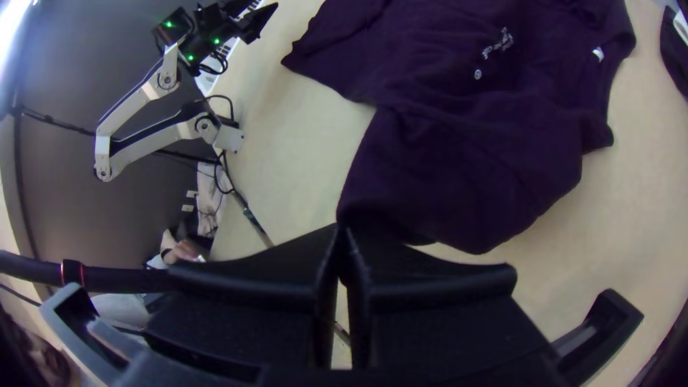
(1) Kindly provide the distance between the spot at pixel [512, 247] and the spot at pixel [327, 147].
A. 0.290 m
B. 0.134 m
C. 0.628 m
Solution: A. 0.290 m
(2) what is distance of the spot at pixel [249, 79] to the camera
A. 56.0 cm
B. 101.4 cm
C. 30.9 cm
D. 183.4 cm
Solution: A. 56.0 cm
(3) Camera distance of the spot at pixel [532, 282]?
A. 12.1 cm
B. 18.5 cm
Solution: B. 18.5 cm
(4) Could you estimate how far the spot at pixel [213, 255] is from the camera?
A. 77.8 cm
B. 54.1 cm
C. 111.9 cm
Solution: B. 54.1 cm
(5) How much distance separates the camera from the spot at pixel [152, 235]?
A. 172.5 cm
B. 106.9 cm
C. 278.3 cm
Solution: A. 172.5 cm
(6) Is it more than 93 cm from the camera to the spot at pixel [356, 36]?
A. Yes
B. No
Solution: B. No
